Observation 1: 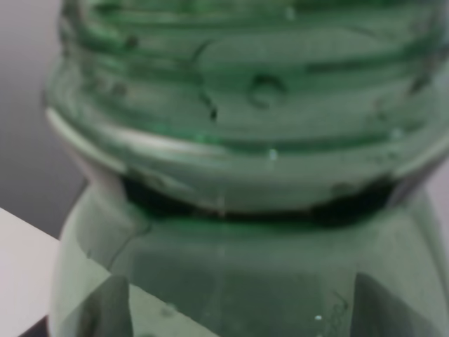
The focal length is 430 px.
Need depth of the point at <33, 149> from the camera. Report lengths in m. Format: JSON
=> {"value_m": 0.459}
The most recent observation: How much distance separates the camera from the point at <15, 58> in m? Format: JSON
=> {"value_m": 0.462}
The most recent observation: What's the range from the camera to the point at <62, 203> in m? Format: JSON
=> {"value_m": 0.469}
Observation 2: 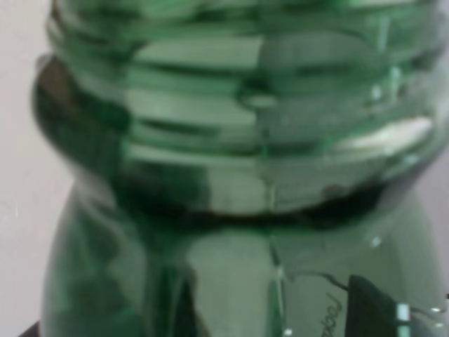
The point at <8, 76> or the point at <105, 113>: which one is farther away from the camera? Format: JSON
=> {"value": "point at <105, 113>"}
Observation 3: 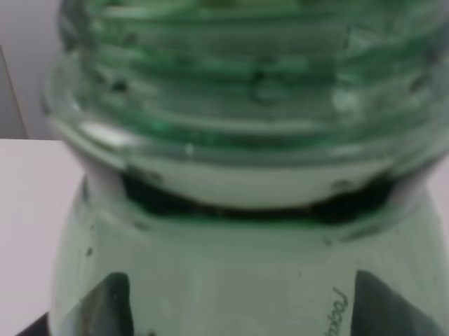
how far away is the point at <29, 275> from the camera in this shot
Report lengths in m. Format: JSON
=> {"value_m": 0.269}
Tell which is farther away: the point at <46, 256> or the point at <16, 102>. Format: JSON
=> {"value": "point at <16, 102>"}
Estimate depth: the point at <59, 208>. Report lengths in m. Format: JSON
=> {"value_m": 0.313}
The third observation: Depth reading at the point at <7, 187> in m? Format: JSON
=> {"value_m": 0.327}
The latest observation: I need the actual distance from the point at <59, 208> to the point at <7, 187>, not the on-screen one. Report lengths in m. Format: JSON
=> {"value_m": 0.049}
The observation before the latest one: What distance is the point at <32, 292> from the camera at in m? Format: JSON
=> {"value_m": 0.242}
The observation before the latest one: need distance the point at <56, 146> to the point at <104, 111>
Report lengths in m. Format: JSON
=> {"value_m": 0.035}
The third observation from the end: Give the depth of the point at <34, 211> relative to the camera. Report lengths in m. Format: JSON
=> {"value_m": 0.479}
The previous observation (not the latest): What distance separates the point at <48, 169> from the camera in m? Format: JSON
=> {"value_m": 0.237}
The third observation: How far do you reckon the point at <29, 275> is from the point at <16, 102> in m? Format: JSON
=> {"value_m": 0.275}
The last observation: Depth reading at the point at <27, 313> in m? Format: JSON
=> {"value_m": 0.249}
